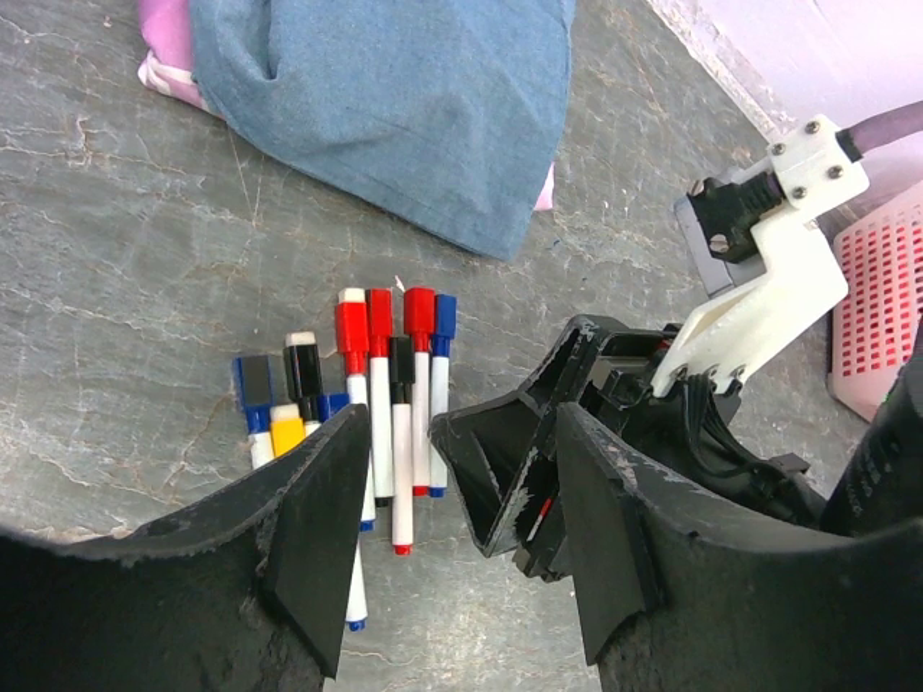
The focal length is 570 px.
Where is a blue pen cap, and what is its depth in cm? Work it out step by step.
Location: (447, 303)
Opposite edges: (441, 356), (447, 295)
Size in pixels = √((447 − 441)² + (356 − 295)²) = 61 px
True size ≈ 3.3 cm
Distance from the camera = focal length × true size ÷ size in pixels = 570 × 3.3 ÷ 61 = 30.8 cm
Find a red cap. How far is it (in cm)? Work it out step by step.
Location: (418, 299)
Opposite edges: (419, 287), (419, 351)
Size in pixels = 351 − 287 = 64 px
True size ≈ 3.3 cm
Distance from the camera = focal length × true size ÷ size in pixels = 570 × 3.3 ÷ 64 = 29.4 cm
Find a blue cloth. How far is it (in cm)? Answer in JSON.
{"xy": [421, 107], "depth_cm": 26.4}
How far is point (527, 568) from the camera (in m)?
0.201
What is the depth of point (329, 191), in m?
0.285
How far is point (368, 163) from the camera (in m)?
0.265
